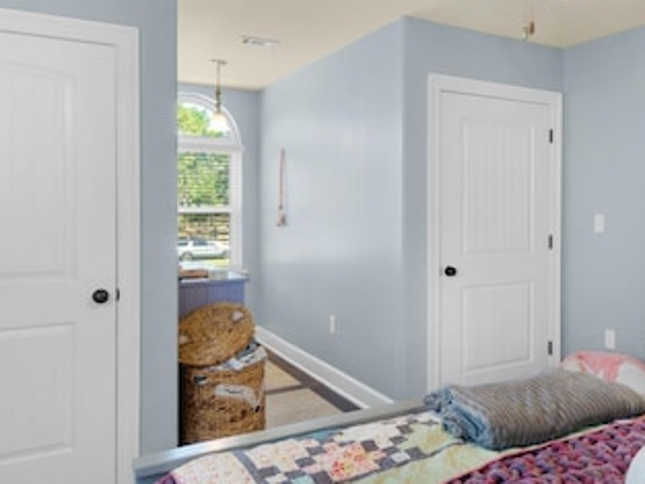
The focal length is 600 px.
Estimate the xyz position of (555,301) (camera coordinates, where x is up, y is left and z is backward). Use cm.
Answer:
(-41, -158, -385)

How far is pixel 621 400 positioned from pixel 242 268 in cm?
471

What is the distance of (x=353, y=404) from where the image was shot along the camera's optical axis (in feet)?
13.2

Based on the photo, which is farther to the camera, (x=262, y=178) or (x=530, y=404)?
(x=262, y=178)

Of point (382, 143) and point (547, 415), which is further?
point (382, 143)

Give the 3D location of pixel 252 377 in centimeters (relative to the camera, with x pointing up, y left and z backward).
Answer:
(-70, 33, -329)

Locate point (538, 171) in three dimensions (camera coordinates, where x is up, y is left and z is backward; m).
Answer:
(0.47, -1.44, -3.78)

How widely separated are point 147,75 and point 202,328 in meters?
1.29

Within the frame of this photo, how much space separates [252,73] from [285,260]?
64.0 inches

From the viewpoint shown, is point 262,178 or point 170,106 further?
point 262,178

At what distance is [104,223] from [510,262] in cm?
230

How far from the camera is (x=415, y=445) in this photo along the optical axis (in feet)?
5.19

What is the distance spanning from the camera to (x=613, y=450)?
151 cm

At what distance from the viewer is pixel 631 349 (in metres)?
3.40

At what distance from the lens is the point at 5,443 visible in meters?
2.82

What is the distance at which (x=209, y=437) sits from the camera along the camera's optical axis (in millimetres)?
3225

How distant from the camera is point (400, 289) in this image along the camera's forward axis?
11.5 feet

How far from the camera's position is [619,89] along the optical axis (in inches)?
135

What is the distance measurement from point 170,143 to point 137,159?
0.55ft

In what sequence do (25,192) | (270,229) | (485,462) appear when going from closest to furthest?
1. (485,462)
2. (25,192)
3. (270,229)

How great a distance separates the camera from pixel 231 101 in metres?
6.12

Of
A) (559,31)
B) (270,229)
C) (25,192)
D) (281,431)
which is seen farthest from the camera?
(270,229)

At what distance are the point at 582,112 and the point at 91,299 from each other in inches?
119
